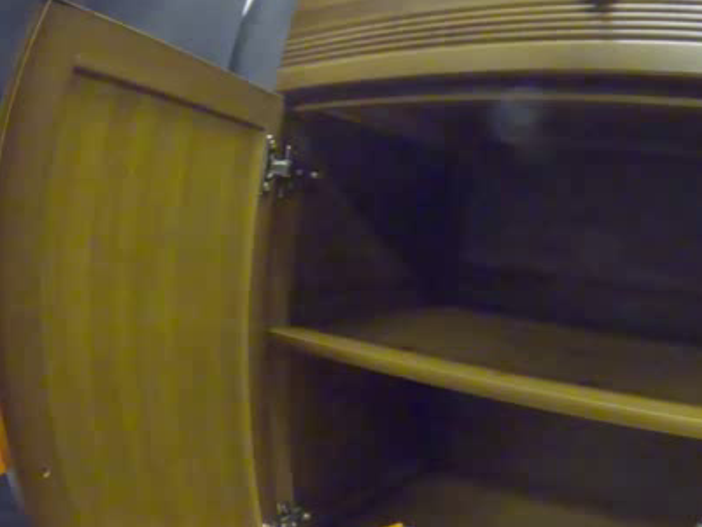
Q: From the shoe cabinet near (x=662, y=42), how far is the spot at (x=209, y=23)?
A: 124 centimetres
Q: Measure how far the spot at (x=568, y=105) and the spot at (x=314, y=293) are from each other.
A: 28 centimetres
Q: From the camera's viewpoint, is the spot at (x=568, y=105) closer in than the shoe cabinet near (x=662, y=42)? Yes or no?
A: no
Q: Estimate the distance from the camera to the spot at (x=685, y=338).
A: 49 centimetres
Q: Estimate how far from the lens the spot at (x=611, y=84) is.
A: 27 centimetres
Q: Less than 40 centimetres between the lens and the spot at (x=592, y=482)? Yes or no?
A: no
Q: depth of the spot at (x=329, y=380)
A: 53 centimetres
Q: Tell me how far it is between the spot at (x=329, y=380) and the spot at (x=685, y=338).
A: 36 centimetres
